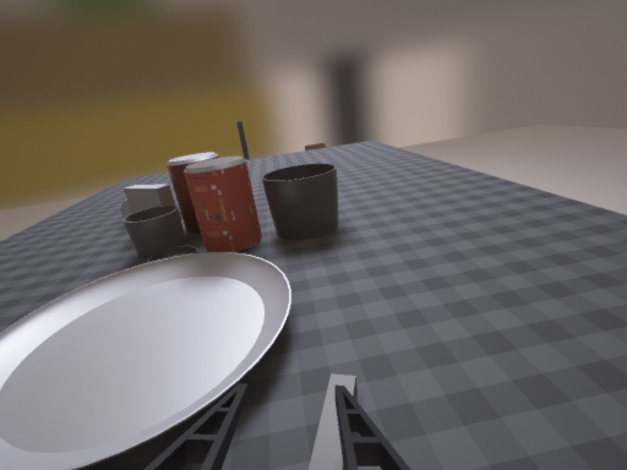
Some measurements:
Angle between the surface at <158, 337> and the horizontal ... 0°
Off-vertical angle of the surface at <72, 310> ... 62°
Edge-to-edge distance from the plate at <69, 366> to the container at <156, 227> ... 64 mm
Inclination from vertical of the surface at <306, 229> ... 6°
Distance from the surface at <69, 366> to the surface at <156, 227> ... 204 mm
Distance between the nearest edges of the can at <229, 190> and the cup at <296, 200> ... 15 mm
